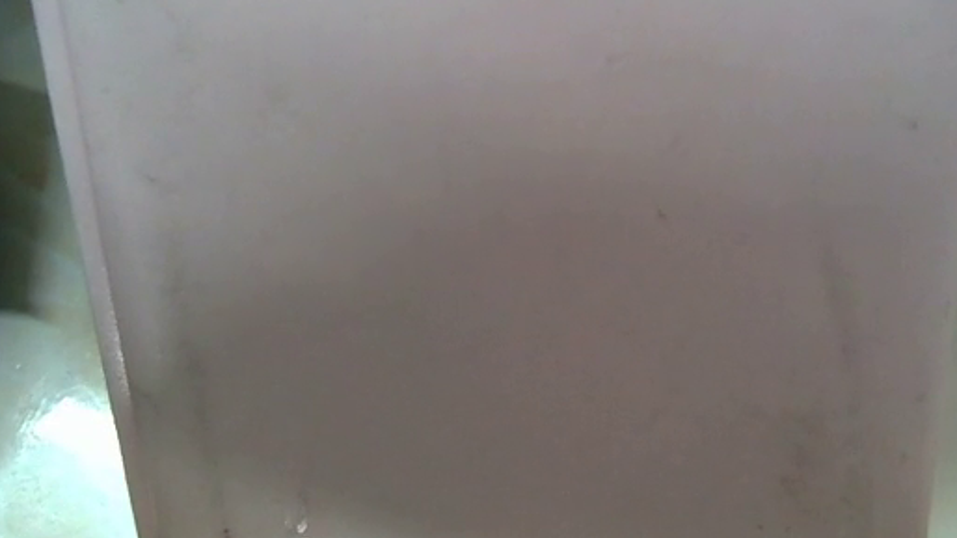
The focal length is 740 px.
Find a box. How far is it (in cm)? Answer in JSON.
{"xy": [522, 231], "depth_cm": 6.8}
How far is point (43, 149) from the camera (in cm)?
9.7
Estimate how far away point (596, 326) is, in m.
0.07
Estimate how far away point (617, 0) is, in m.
0.06
